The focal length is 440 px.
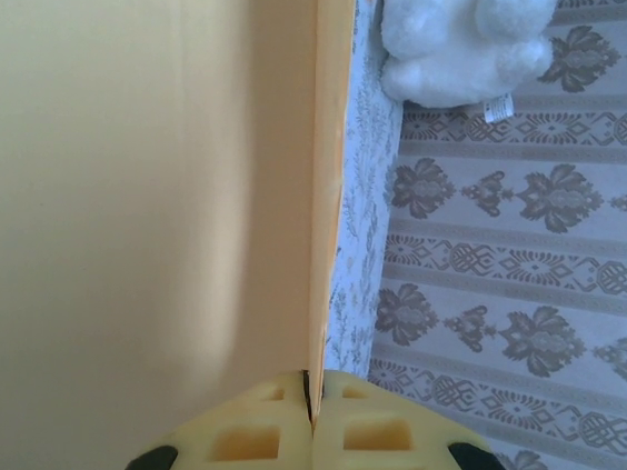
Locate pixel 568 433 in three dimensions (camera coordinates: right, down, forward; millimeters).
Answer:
(241, 188, 412)

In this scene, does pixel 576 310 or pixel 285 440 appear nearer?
pixel 285 440

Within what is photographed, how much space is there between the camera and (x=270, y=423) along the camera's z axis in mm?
70

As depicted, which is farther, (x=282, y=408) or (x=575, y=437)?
(x=575, y=437)

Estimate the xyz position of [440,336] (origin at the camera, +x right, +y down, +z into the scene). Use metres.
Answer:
(0.136, 0.108, 0.466)

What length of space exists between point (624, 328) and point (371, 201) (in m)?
0.259

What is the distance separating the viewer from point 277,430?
0.226 feet

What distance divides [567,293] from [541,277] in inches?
1.05

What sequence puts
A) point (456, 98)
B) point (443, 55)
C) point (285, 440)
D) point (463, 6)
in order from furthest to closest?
point (456, 98)
point (443, 55)
point (463, 6)
point (285, 440)

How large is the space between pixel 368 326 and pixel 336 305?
0.103 m

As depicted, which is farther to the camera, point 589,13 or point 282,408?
point 589,13

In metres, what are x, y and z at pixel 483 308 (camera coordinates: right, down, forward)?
(0.175, 0.076, 0.451)

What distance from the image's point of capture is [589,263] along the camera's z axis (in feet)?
1.363

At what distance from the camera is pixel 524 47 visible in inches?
13.22

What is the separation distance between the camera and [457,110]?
47.8 cm

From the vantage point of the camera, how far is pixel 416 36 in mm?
306

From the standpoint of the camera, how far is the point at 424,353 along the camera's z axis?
47.2 centimetres

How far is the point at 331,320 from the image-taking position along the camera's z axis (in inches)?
13.76

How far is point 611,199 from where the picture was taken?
412 mm

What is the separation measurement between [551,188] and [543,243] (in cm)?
5.6

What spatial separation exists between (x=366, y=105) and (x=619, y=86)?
259 millimetres

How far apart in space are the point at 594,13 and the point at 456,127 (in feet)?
0.546

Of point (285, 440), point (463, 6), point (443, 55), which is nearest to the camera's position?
point (285, 440)
